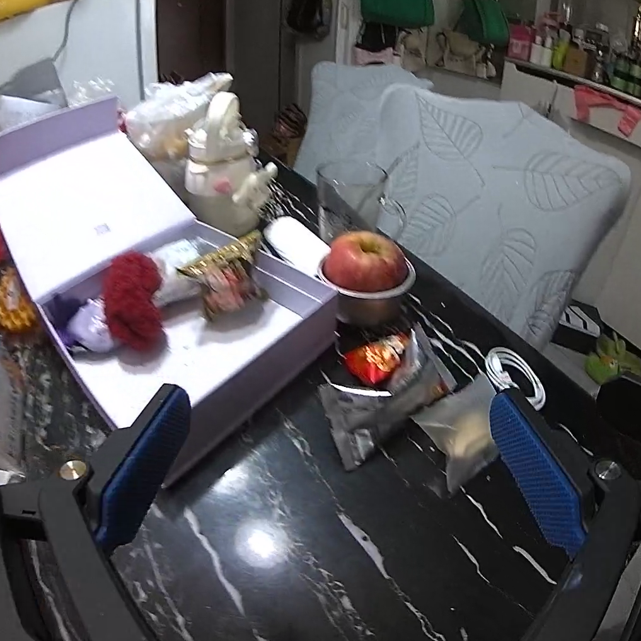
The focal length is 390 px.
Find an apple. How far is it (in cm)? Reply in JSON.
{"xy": [365, 260], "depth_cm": 35.2}
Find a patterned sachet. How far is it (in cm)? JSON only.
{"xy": [230, 286], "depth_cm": 35.3}
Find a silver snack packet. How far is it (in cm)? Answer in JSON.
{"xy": [389, 400], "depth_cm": 26.9}
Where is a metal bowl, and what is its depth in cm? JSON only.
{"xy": [374, 303], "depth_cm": 36.0}
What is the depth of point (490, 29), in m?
1.92
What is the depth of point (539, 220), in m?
0.47
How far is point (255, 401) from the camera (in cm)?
30.0
